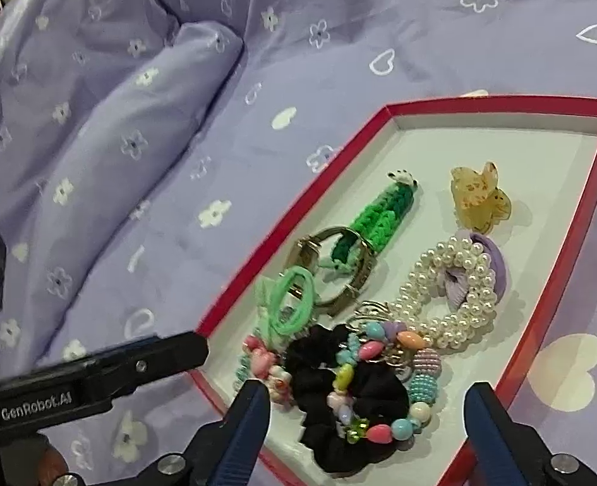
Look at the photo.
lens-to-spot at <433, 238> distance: 235 mm
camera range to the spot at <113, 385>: 142 mm
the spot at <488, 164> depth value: 207 mm
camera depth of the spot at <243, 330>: 280 mm
